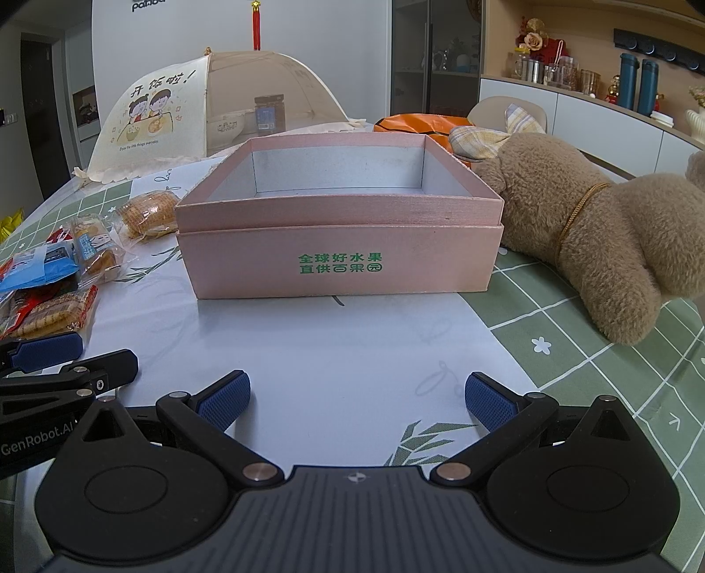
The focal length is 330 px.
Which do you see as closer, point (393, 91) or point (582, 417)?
point (582, 417)

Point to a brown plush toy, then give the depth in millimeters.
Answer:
(586, 238), 174 millimeters

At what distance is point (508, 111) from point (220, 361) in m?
0.32

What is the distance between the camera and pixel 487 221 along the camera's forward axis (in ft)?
0.59

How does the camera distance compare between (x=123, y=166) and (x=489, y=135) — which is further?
(x=123, y=166)

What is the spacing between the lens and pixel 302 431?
0.14 m

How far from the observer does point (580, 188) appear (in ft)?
0.60

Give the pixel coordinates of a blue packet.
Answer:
(38, 269)

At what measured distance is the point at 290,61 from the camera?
633mm

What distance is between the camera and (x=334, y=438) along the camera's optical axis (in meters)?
0.13

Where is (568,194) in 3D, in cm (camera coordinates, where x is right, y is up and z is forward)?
(14.7, 7.2, 18.6)

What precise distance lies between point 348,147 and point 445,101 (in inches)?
56.61

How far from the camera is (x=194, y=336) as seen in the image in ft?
0.58

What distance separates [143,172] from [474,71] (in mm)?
1431

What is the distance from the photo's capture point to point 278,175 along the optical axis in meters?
0.34

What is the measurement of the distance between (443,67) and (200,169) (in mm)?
1553

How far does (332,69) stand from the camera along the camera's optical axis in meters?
1.64

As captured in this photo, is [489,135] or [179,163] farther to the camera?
[179,163]

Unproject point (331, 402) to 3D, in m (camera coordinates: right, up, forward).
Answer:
(-0.012, -0.049, 0.148)
